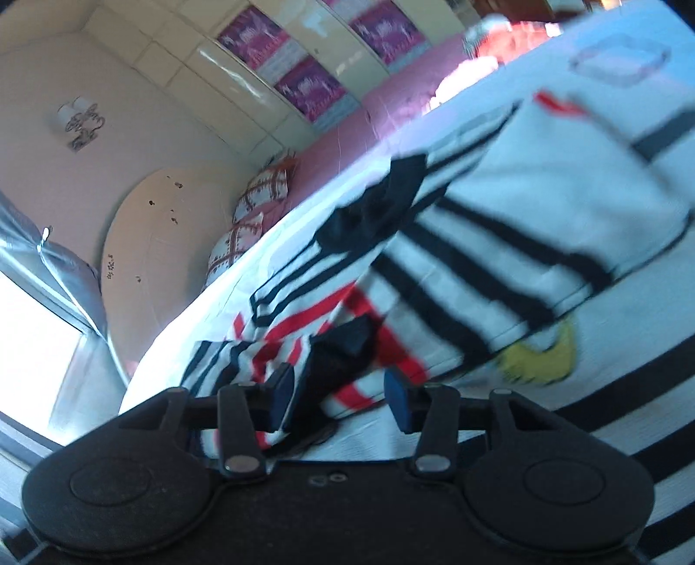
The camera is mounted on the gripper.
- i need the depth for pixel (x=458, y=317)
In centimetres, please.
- Depth: 18.1 centimetres.
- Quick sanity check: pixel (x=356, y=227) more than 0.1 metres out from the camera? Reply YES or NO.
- YES.
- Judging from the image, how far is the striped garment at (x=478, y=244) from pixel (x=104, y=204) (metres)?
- About 1.705 metres apart.
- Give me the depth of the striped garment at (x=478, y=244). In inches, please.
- The camera is 7.8 inches from the striped garment at (x=478, y=244).
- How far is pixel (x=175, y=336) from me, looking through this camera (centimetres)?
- Approximately 61.5 centimetres.
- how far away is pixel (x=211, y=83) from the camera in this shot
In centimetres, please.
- The camera is 197.1 centimetres from pixel (x=211, y=83).
